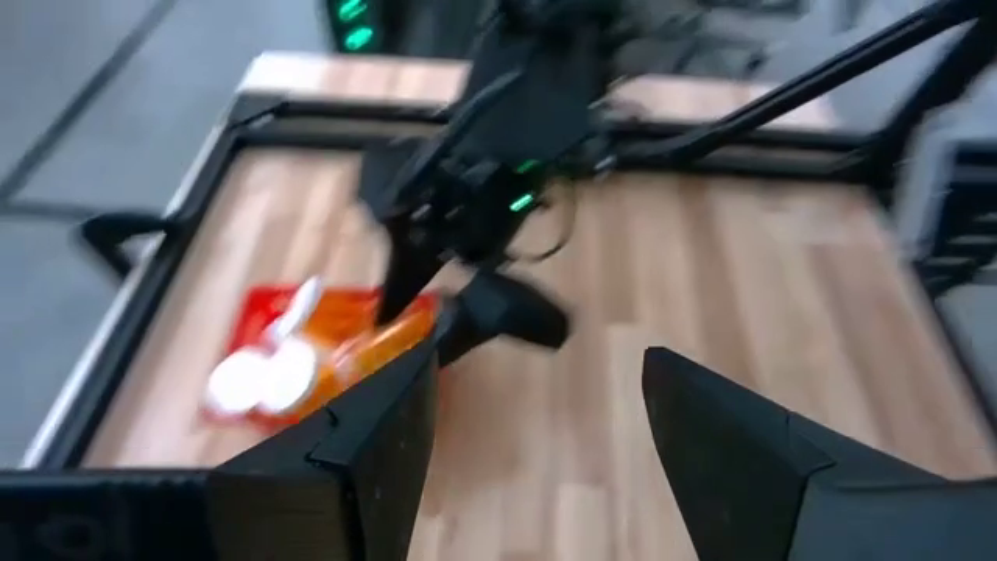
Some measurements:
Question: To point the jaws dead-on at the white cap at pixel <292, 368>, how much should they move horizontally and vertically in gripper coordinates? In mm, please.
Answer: Left by 152 millimetres, down by 113 millimetres.

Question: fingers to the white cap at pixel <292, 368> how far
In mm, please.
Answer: 276 millimetres.

